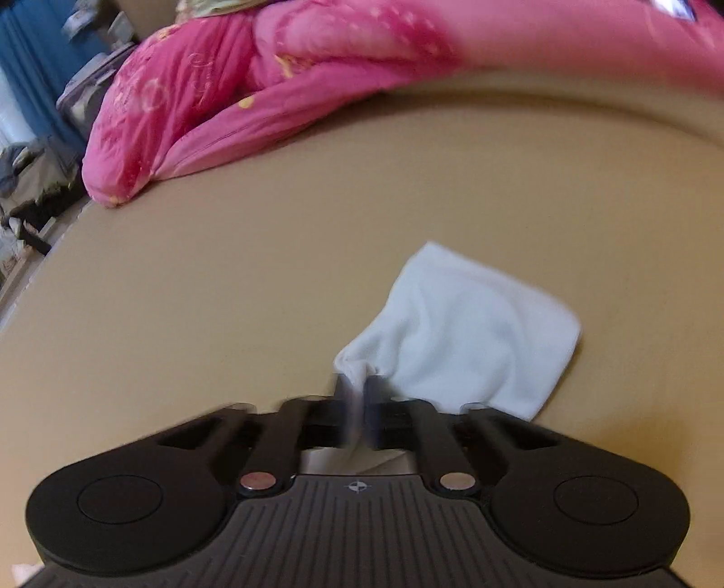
Operator: Which is further into the scene, the spot at pixel column 314, row 238 or the spot at pixel column 121, row 287?
Robot: spot at pixel column 121, row 287
Operator: which one closer to camera, the spot at pixel column 494, row 239 or the spot at pixel column 441, row 164?
Robot: spot at pixel column 494, row 239
Operator: From the camera, how far is the spot at pixel column 91, row 272 (centimetres)? Just the number.
Robot: 47.7
Operator: Where along the depth axis is the spot at pixel column 242, row 350, counting from the camera (centimetres)? Just the number.
Robot: 22.6
Operator: For this image, determine the depth of the spot at pixel column 554, row 209. In centimetres, please. Just the number.
Robot: 19.5
